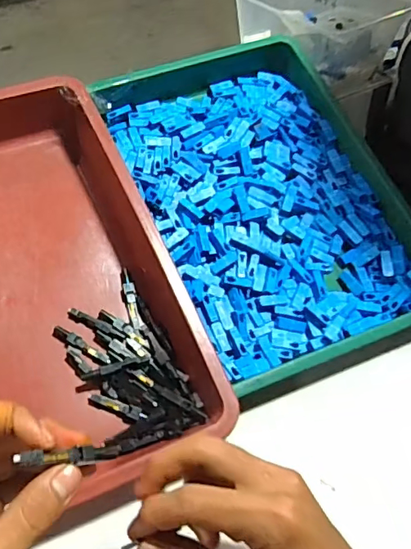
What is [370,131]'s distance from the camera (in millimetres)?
653

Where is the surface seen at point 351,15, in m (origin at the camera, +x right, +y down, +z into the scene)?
(0.161, -0.296, 0.659)

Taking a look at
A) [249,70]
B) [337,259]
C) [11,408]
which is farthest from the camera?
[249,70]

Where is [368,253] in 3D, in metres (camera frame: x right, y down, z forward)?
(0.141, -0.017, 0.502)

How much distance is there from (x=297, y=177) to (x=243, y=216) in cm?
7.1

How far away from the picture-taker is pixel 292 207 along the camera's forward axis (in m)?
0.513

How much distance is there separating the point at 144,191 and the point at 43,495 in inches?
12.09

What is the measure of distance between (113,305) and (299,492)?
230 millimetres

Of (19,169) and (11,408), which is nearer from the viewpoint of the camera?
(11,408)

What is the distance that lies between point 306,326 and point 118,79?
0.289 m

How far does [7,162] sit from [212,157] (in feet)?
0.632

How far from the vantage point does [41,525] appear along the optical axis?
223 millimetres

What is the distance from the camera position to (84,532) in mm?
358

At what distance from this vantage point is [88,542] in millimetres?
348

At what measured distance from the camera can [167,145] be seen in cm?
50.6

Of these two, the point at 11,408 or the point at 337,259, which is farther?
the point at 337,259

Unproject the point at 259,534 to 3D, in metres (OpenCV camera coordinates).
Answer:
(0.024, 0.121, 0.241)

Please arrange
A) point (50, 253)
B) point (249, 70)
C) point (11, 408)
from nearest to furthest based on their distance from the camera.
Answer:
point (11, 408) → point (50, 253) → point (249, 70)

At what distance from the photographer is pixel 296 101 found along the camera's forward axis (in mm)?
558

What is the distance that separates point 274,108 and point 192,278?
0.211 metres

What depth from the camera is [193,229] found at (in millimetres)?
464

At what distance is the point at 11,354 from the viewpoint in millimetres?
402

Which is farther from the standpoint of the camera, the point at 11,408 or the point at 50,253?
the point at 50,253
